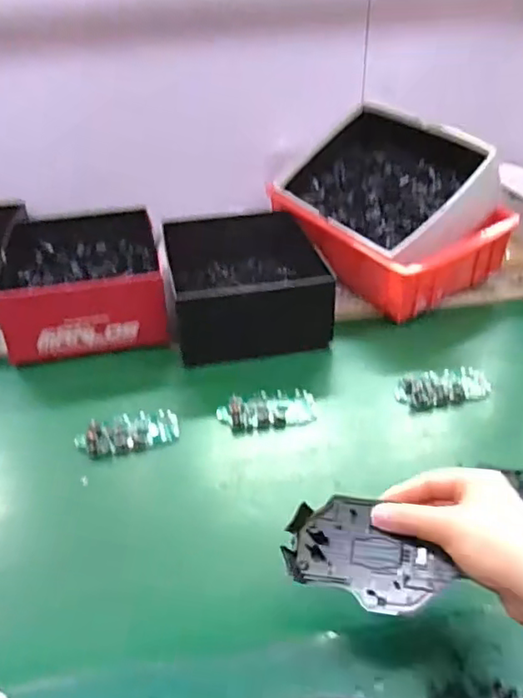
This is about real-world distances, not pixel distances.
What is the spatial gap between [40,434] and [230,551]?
0.761ft

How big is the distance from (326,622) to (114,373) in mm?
363

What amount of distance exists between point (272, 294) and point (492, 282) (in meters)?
0.336

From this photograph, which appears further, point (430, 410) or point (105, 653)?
point (430, 410)

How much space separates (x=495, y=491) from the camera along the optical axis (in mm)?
397

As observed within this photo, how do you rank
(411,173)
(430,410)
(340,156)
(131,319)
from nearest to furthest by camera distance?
(430,410), (131,319), (411,173), (340,156)

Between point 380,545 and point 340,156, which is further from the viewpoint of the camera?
point 340,156

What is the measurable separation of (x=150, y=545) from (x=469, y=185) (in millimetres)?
534

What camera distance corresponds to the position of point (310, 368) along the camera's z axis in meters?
0.697

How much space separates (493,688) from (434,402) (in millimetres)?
289

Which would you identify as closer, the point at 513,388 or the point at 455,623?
the point at 455,623

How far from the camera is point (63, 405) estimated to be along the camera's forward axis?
2.105 ft

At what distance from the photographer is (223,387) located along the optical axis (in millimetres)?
669

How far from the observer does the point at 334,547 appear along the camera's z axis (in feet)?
1.415

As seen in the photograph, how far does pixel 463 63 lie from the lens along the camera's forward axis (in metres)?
0.871

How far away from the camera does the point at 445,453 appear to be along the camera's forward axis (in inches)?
22.70

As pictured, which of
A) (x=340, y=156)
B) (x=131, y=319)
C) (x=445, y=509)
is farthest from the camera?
(x=340, y=156)

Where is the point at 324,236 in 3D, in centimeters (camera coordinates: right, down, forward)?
(8.4, -14.9, 79.7)

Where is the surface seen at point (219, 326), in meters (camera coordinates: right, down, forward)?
(-0.048, -0.026, 0.689)

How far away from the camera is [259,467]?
569 mm

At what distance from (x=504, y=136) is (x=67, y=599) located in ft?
2.786

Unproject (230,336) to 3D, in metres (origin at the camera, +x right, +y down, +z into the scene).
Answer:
(-0.036, -0.015, 0.695)

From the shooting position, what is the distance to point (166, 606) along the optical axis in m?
0.480
